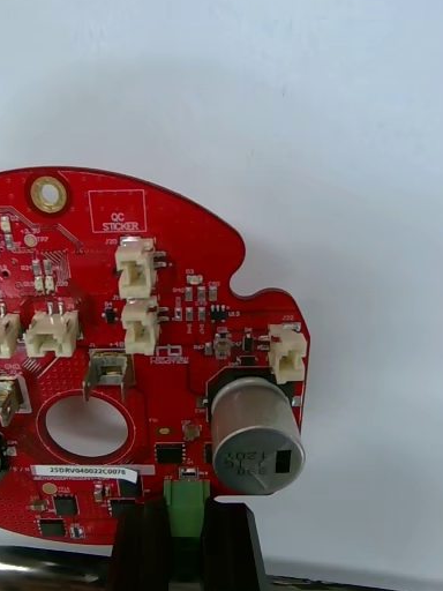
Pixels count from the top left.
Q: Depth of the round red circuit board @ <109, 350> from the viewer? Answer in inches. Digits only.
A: 3.8
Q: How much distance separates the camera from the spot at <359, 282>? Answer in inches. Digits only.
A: 4.7
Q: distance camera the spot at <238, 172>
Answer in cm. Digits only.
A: 10.5
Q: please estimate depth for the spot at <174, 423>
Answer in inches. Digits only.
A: 4.2
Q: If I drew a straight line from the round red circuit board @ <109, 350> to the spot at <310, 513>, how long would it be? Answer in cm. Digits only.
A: 9.2
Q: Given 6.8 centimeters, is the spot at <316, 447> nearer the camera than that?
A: nope
